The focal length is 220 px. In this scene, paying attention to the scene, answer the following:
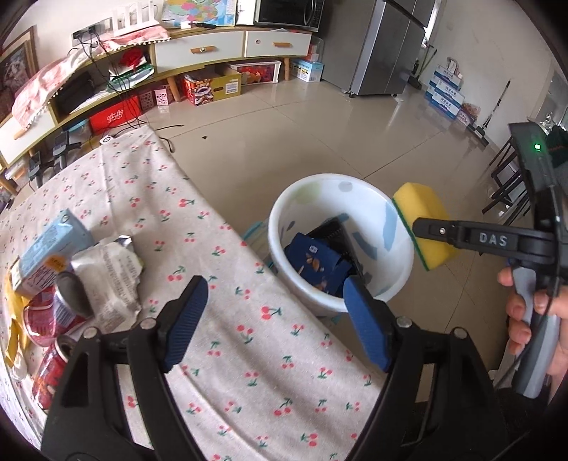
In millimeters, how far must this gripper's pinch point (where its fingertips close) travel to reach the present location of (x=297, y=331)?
75

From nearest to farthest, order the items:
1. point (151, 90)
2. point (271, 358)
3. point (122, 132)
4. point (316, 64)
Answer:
point (271, 358)
point (122, 132)
point (151, 90)
point (316, 64)

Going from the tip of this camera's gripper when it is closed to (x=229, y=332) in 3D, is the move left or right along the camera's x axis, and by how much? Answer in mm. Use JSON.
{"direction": "left", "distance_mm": 37}

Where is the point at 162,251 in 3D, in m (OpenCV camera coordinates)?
(-0.110, 0.028, 0.193)

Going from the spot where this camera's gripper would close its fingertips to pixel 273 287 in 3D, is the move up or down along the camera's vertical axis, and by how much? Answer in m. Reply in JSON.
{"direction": "down", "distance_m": 0.024}

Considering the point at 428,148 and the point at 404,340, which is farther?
the point at 428,148

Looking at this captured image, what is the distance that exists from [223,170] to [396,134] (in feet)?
3.330

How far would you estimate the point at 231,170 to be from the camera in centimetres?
70.7

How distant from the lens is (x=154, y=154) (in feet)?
0.902

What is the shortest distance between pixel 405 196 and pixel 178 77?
3.797 feet

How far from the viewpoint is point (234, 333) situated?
164 millimetres

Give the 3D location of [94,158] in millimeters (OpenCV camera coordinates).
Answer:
(-286, -102, 248)

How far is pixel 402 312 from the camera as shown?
501mm

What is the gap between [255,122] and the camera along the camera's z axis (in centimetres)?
89.4

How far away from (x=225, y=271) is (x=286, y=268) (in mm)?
59

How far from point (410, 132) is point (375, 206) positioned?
1251mm

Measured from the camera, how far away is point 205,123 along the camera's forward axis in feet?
2.806

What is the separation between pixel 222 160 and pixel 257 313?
25.52 inches

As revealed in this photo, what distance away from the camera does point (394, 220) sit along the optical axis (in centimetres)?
27.2

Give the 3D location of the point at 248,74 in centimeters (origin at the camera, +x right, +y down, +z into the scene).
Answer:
(-15.6, -88.4, 107.5)

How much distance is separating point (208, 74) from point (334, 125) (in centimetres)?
72.3

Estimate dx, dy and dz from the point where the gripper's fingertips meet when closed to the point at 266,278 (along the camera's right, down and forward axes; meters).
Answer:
(-0.008, 0.017, 0.067)

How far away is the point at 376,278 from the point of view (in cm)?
30.0

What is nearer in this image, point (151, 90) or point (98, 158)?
point (98, 158)

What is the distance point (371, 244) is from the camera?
13.11 inches

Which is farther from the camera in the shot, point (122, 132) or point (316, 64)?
point (316, 64)

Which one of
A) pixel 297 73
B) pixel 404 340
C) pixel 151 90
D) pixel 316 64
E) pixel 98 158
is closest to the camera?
pixel 404 340
